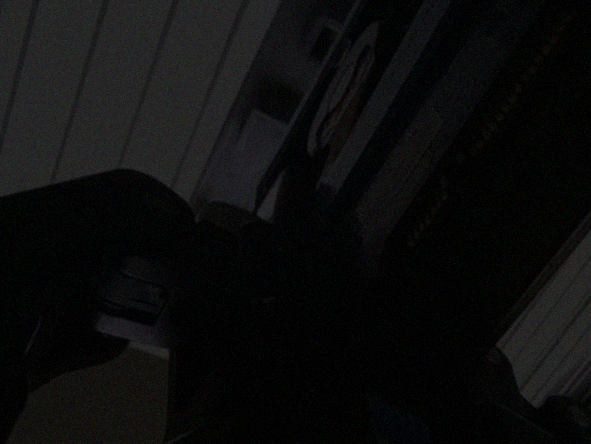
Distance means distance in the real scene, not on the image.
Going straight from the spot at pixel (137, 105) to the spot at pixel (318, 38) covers 13.6 cm.
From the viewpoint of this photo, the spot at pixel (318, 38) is 41.7 cm away.
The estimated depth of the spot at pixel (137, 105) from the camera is 47.0 cm.
